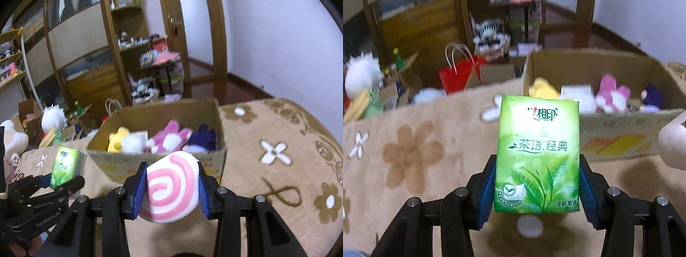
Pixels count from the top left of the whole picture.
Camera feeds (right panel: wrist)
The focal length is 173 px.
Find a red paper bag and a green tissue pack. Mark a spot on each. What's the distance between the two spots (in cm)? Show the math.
Red paper bag: at (461, 74), depth ≈ 71.2 cm
Green tissue pack: at (538, 153), depth ≈ 9.8 cm
Difference across the image ≈ 39.6 cm
Depth difference = 71.2 − 9.8 = 61.4 cm
Distance = √(difference across the image² + depth difference²) = √(39.6² + 61.4²) = 73.1 cm
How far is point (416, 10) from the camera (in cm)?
81.4
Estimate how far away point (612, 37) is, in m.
1.736
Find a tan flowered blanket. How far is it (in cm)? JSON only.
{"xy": [408, 155], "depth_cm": 24.6}
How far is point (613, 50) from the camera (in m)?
1.591
